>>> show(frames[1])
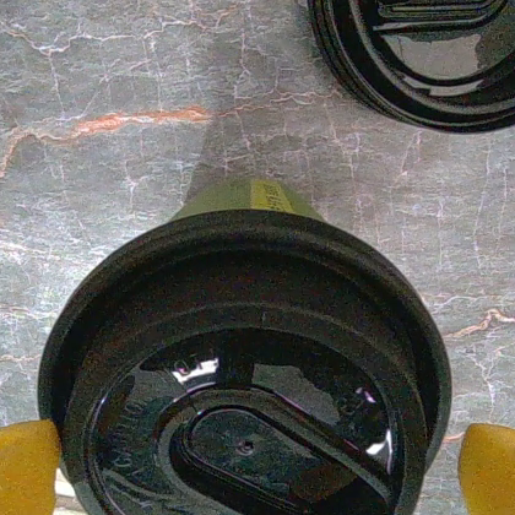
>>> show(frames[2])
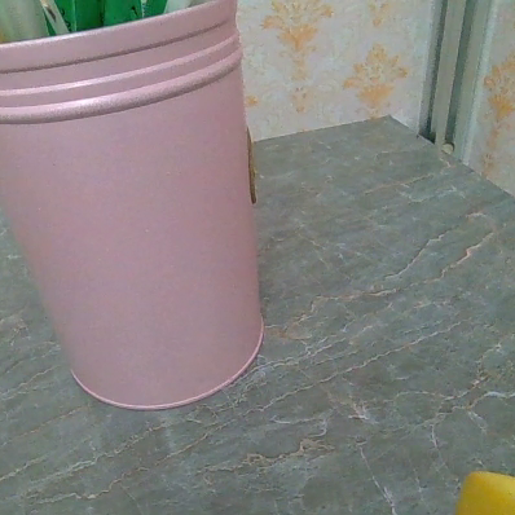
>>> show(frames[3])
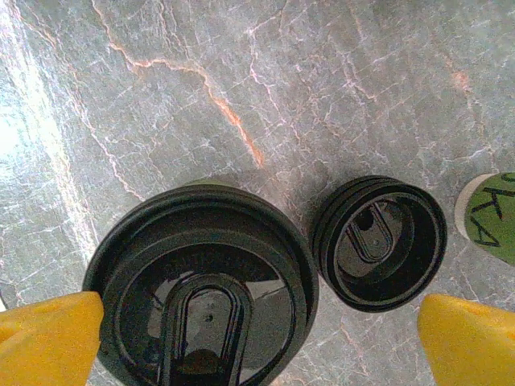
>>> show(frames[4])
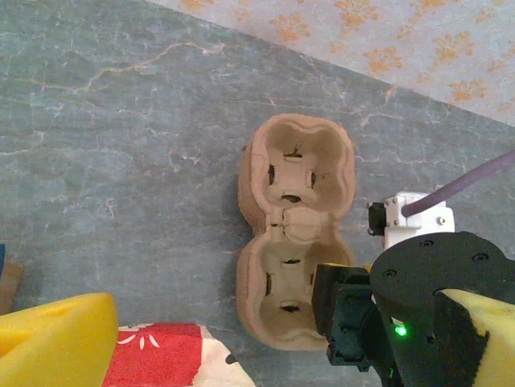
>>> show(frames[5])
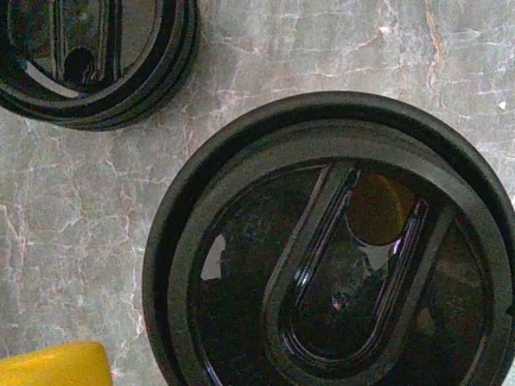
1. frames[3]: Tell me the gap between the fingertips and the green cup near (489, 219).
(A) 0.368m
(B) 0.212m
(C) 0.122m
(B)
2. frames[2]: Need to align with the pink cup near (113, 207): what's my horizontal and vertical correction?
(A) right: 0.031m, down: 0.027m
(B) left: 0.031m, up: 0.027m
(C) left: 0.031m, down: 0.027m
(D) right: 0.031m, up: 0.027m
(B)
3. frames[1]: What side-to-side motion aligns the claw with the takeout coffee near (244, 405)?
Left: 0.003m
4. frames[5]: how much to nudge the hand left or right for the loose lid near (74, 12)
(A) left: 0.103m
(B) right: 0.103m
(A)
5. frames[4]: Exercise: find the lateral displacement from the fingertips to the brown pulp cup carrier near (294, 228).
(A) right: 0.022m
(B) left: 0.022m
(A)
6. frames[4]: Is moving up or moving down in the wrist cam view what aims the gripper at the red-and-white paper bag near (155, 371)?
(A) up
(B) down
(B)
